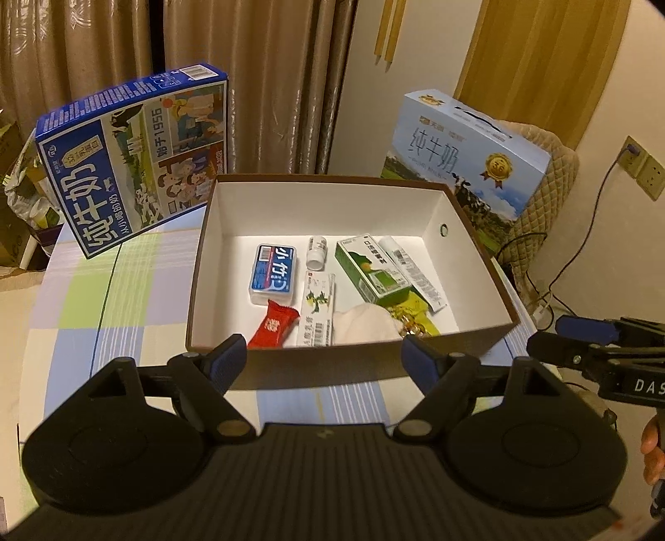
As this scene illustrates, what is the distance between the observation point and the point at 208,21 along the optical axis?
917 mm

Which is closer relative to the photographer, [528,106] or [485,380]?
[485,380]

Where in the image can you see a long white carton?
(318, 307)

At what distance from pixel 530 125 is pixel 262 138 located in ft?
4.047

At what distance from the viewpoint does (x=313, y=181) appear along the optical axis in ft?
1.353

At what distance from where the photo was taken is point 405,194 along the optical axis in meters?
0.450

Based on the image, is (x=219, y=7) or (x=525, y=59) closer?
(x=525, y=59)

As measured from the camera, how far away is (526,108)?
0.545m

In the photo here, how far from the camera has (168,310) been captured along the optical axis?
37.5cm

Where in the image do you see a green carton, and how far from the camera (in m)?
[371,270], 0.419 m

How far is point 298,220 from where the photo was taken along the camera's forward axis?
46.6cm

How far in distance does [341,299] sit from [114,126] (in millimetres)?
388

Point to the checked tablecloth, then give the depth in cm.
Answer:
[103,299], 36.0 cm

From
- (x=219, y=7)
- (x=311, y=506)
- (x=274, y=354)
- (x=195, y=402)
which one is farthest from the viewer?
(x=219, y=7)

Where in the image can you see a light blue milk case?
[465, 153]

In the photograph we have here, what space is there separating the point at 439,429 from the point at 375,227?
452 mm

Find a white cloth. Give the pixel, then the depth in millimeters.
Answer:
[363, 325], 355 millimeters

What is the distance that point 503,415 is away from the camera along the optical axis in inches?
2.28

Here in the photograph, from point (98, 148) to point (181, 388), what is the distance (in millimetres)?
385

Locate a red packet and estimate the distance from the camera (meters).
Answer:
[274, 325], 0.356 meters

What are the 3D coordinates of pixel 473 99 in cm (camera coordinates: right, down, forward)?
(30.8, -34.0, 52.2)

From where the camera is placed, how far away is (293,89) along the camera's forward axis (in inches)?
46.66

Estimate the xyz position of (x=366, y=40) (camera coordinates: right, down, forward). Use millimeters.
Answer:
(150, -801, 896)
